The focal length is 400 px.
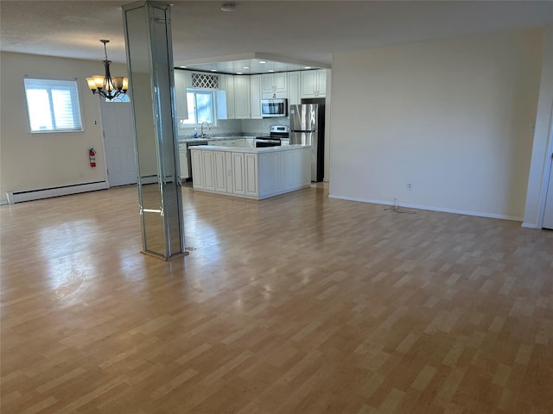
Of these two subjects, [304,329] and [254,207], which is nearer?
[304,329]

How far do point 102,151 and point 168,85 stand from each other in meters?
4.69

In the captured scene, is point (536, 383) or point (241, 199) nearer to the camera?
point (536, 383)

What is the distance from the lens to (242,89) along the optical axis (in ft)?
32.5

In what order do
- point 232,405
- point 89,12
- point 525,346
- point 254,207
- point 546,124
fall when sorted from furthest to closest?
point 254,207, point 546,124, point 89,12, point 525,346, point 232,405

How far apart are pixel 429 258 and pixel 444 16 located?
2.50 metres

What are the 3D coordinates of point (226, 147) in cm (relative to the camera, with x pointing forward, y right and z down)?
(710, -89, -106)

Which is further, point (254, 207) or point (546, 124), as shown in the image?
point (254, 207)

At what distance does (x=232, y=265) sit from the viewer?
12.8 feet

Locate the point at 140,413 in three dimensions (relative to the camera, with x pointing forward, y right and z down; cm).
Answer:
(197, -67, 102)

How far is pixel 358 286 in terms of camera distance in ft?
11.1

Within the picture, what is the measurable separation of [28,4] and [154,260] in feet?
8.48

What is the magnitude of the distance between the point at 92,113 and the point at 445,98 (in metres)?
6.26

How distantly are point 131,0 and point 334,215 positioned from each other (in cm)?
368

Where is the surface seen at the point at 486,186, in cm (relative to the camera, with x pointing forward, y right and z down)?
(553, 292, -28)

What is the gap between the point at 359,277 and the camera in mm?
3582

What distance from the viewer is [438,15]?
13.4 feet

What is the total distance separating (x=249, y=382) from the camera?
2189 millimetres

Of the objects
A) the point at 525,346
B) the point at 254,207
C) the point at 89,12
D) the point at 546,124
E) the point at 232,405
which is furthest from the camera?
the point at 254,207

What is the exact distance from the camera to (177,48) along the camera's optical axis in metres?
5.95

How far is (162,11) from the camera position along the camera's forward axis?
3.65 meters

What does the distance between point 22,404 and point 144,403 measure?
2.04ft

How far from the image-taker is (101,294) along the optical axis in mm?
3293
